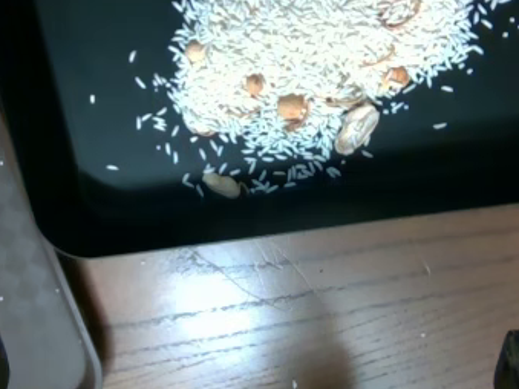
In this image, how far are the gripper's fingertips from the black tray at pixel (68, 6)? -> Roughly 21.5 centimetres.
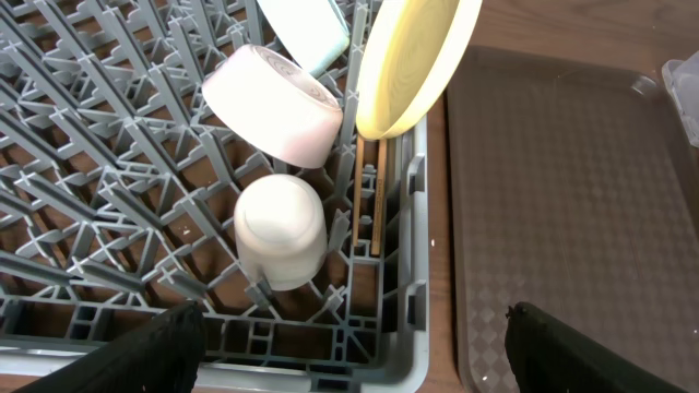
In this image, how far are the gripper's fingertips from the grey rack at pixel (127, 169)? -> Roughly 31.2 centimetres.
